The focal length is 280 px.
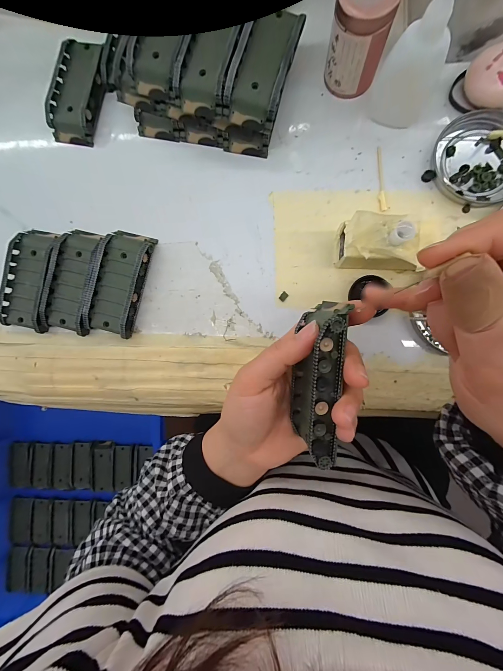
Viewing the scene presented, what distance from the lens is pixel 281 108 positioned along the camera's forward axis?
0.862 ft

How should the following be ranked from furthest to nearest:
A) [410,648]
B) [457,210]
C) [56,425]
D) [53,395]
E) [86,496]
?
[56,425] → [86,496] → [53,395] → [457,210] → [410,648]

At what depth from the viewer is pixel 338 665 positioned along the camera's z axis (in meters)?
0.129

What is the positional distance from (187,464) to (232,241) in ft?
0.667

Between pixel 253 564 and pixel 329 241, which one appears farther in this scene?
pixel 329 241

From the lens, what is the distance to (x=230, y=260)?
0.861 ft

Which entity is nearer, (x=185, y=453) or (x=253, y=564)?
(x=253, y=564)

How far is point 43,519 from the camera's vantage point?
564 mm

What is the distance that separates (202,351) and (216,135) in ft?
0.662

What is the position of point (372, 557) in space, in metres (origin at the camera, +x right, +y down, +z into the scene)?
(0.073, 0.134, 0.169)

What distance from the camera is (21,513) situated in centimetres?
56.8

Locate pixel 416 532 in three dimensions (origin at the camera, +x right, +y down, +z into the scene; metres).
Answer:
(0.107, 0.127, 0.181)

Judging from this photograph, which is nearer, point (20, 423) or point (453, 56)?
point (453, 56)

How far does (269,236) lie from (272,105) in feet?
0.329

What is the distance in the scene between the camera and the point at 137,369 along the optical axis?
0.260 m

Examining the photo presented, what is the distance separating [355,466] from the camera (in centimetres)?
26.1

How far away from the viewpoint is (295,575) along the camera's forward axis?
0.528ft

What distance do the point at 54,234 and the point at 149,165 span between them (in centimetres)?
11.7

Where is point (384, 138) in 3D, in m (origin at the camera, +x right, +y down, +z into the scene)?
(0.120, -0.177, 0.251)

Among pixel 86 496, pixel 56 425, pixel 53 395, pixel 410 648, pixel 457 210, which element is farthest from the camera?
pixel 56 425

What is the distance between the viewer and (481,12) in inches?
8.62

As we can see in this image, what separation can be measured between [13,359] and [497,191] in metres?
0.471

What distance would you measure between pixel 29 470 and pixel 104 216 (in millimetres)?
576
